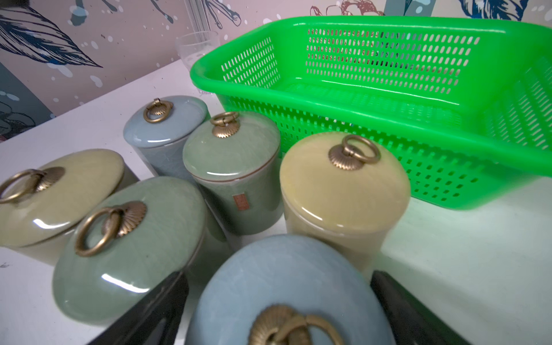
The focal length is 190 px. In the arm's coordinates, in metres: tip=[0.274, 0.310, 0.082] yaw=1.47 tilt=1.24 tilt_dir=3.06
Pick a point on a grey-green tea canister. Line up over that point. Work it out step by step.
Grey-green tea canister: pixel (152, 231)
Going straight down, the gripper lands at: (277, 281)
Offset right in the image ≈ -0.063 m
Offset up in the image ≈ 0.018 m
Image right, in the arm's axes = (cos(yaw), sin(yaw)) = (cos(1.47), sin(1.47)) = (0.101, 0.995)
Image up, in the arm's axes = (-sin(yaw), cos(yaw)) = (-0.995, 0.101)
Move = offset right × image right + offset up × image up = -0.063 × (0.101, 0.995) + 0.018 × (-0.995, 0.101) = (-0.024, -0.061) m
Target = tip + move = (0.274, 0.310) + (-0.024, -0.061) = (0.250, 0.249) m
Distance to move = √((-0.024)² + (-0.061)²) = 0.066 m
Lined up before the move (within 0.02 m)? 0.066 ≥ 0.02, so no
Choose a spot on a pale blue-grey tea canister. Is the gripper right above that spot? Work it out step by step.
Pale blue-grey tea canister: pixel (159, 126)
Going straight down, the gripper lands at: (277, 281)
Offset right in the image ≈ -0.102 m
Offset up in the image ≈ 0.113 m
Image right, in the arm's axes = (cos(yaw), sin(yaw)) = (cos(1.47), sin(1.47)) = (0.101, 0.995)
Image up, in the arm's axes = (-sin(yaw), cos(yaw)) = (-0.995, 0.101)
Move = offset right × image right + offset up × image up = -0.102 × (0.101, 0.995) + 0.113 × (-0.995, 0.101) = (-0.123, -0.090) m
Target = tip + move = (0.274, 0.310) + (-0.123, -0.090) = (0.151, 0.220) m
Distance to move = √((-0.123)² + (-0.090)²) = 0.152 m
Lined up (within 0.02 m)? 0.152 ≥ 0.02, so no
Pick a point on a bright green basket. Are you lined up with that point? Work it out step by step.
Bright green basket: pixel (438, 86)
Going straight down, the gripper lands at: (277, 281)
Offset right in the image ≈ 0.244 m
Offset up in the image ≈ 0.265 m
Image right, in the arm's axes = (cos(yaw), sin(yaw)) = (cos(1.47), sin(1.47)) = (0.101, 0.995)
Image up, in the arm's axes = (-sin(yaw), cos(yaw)) = (-0.995, 0.101)
Move = offset right × image right + offset up × image up = 0.244 × (0.101, 0.995) + 0.265 × (-0.995, 0.101) = (-0.239, 0.270) m
Target = tip + move = (0.274, 0.310) + (-0.239, 0.270) = (0.035, 0.580) m
Distance to move = √((-0.239)² + 0.270²) = 0.361 m
Lined up (within 0.02 m)? 0.361 ≥ 0.02, so no
